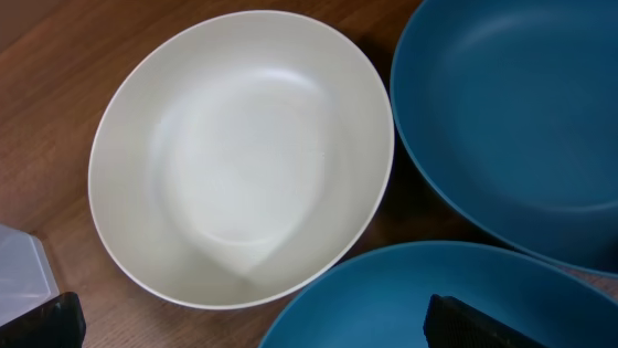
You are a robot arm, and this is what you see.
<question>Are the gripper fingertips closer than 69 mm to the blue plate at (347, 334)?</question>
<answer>no</answer>
